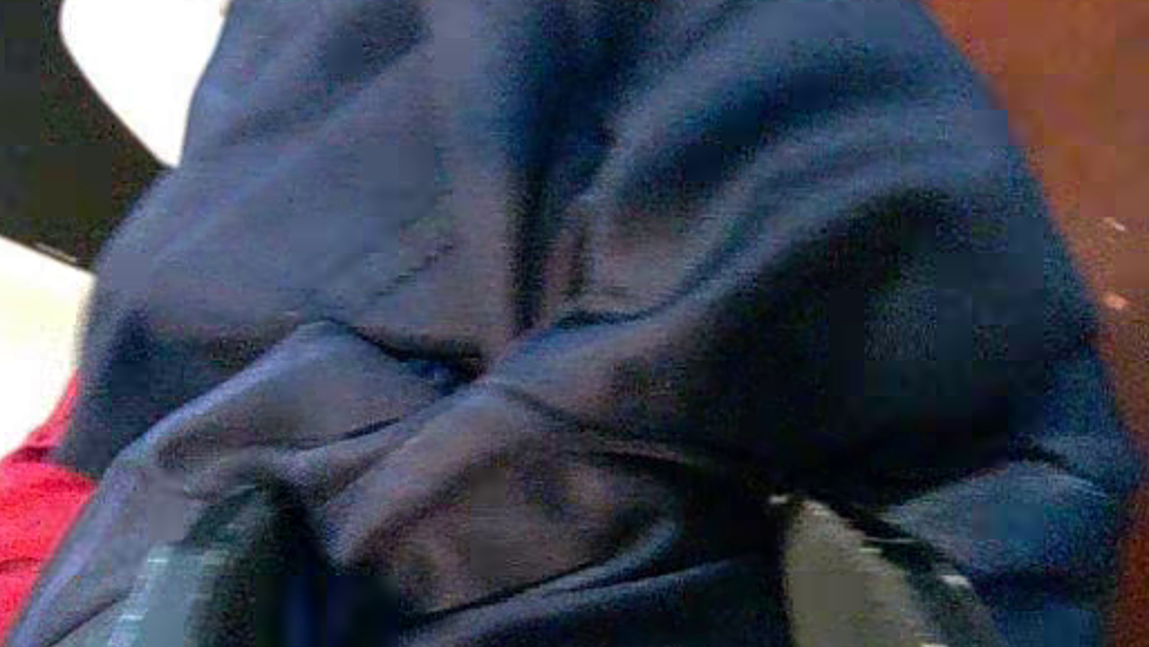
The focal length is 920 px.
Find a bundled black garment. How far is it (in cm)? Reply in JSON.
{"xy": [596, 218], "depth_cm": 10.6}
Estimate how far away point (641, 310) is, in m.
0.10
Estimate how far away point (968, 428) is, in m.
0.10
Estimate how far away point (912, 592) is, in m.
0.08
